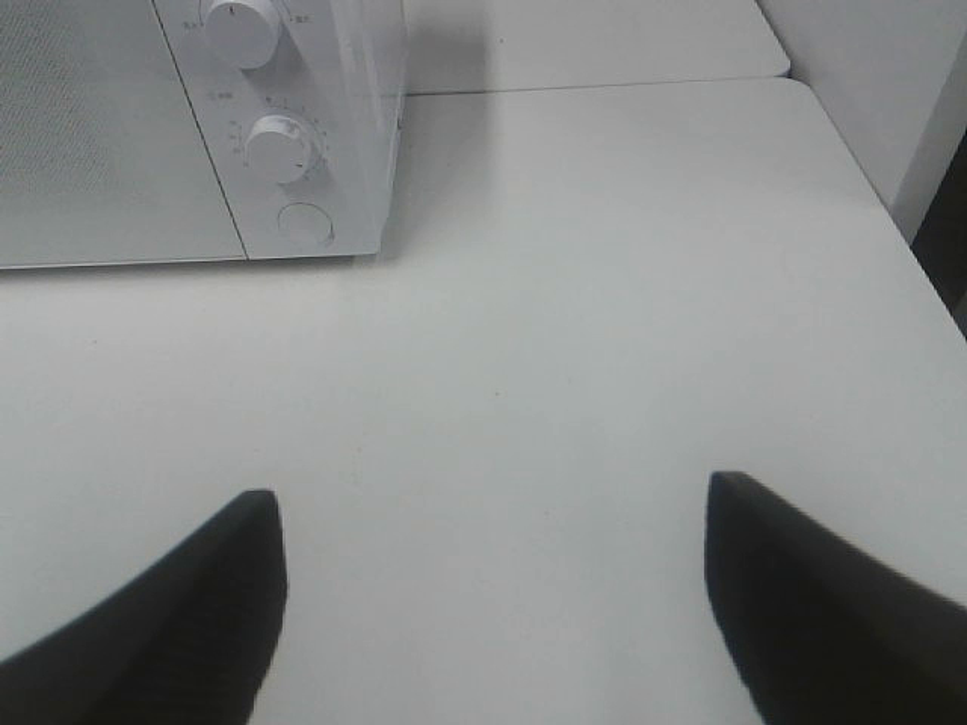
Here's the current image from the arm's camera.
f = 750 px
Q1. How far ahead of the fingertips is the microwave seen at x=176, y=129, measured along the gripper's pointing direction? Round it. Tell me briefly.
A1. 37 centimeters from the fingertips.

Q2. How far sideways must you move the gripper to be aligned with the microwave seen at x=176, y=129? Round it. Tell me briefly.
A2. 17 centimeters to the left, more or less.

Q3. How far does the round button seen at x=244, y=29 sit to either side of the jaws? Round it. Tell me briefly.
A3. From here, 12 centimeters to the left.

